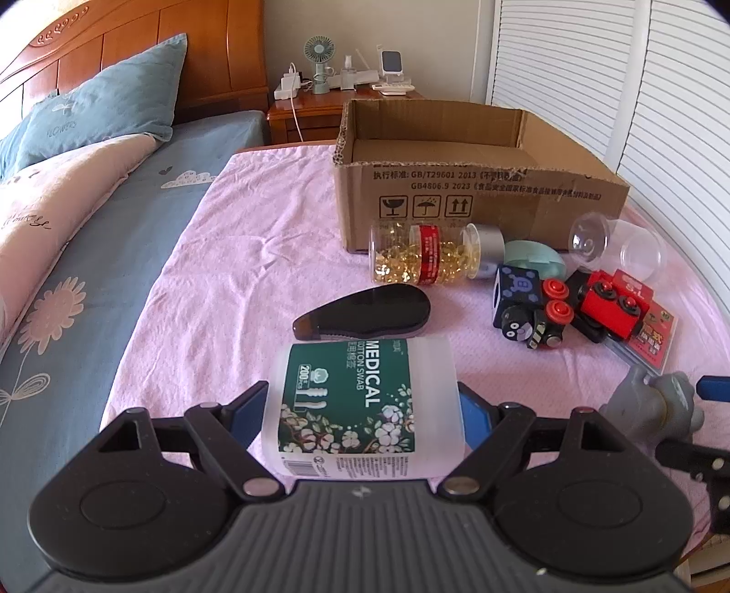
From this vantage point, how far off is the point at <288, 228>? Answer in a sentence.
The z-distance from the camera to the point at <288, 228> is 11.3 in.
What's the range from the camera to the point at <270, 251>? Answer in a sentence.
From the lens, the point at <270, 251> is about 10.5 in away.
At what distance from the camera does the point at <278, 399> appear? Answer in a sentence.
The point at <278, 399> sits 5.1 in from the camera.
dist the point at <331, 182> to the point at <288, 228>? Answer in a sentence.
Measured point to point, the point at <331, 182> and the point at <288, 228> are 3.8 in apart.
